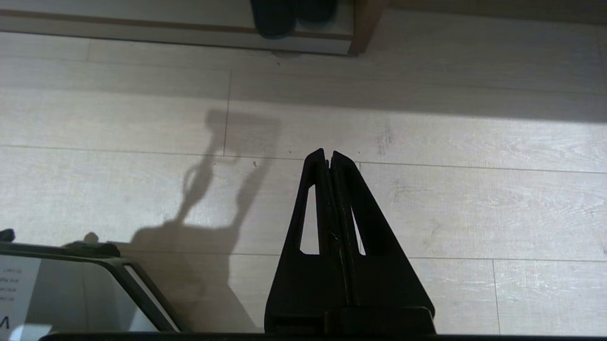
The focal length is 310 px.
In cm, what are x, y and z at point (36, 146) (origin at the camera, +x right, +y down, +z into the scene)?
(-53.6, -5.0, 61.3)

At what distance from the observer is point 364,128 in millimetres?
679

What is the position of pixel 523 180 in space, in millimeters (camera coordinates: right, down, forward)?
(501, 22, 683)

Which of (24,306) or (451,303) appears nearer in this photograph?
(24,306)

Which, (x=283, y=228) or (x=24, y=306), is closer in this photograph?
(x=24, y=306)

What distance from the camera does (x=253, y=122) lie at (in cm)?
66.1

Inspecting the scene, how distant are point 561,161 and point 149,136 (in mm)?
924

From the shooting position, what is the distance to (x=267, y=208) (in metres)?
0.63

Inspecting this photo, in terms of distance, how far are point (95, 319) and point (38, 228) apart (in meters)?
0.37

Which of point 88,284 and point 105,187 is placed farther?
point 105,187

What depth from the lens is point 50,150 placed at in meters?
0.61

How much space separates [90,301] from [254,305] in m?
0.30

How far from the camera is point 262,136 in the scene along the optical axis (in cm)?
65.7

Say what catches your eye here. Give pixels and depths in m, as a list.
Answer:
- slippers (289,14): 0.615 m

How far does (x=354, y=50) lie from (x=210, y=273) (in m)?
0.56

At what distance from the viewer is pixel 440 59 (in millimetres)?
726

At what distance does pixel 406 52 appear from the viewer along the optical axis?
722 mm

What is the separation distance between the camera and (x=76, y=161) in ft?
2.01
